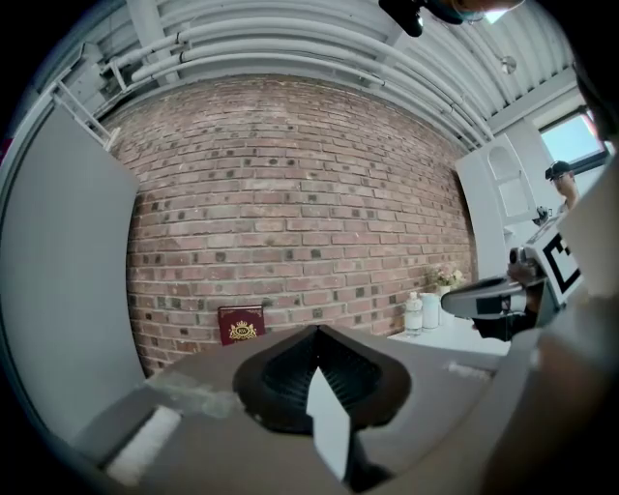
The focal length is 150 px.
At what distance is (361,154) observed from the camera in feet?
2.24

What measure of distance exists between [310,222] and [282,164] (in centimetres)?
29.5

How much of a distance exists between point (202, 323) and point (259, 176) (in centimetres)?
63.0

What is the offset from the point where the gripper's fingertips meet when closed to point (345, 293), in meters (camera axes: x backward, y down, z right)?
(-0.465, 0.120, 0.124)

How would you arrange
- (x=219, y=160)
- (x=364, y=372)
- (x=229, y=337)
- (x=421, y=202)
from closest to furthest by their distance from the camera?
(x=364, y=372) → (x=229, y=337) → (x=219, y=160) → (x=421, y=202)

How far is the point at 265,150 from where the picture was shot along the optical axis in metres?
0.57

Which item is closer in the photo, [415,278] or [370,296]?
[370,296]

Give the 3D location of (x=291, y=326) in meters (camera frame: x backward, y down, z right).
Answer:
(-0.514, 0.286, -0.083)

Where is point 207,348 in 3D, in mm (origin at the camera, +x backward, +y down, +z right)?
(-426, 377, -408)

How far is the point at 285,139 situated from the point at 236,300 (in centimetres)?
74.6

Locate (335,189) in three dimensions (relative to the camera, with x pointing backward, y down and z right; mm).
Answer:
(-620, -279, 98)

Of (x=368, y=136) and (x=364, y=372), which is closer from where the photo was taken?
(x=364, y=372)

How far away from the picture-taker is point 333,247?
23.07 inches

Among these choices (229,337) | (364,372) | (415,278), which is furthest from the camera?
(415,278)

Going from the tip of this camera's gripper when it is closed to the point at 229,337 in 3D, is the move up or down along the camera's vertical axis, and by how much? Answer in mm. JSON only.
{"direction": "down", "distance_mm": 244}

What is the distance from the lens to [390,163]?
0.72m

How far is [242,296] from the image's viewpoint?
49.0 centimetres

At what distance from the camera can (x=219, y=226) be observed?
0.50 meters

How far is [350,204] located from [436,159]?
1063mm

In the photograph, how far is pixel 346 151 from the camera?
0.66m

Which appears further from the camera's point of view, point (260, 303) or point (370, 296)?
point (370, 296)

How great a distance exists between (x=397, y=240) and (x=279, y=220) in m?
0.56

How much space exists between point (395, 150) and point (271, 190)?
0.83m

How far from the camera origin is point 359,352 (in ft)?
0.21

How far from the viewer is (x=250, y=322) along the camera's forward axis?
440mm

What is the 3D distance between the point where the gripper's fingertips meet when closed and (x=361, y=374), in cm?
5.3

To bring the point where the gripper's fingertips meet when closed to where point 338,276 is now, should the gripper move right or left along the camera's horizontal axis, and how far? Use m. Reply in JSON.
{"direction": "right", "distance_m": 0.091}
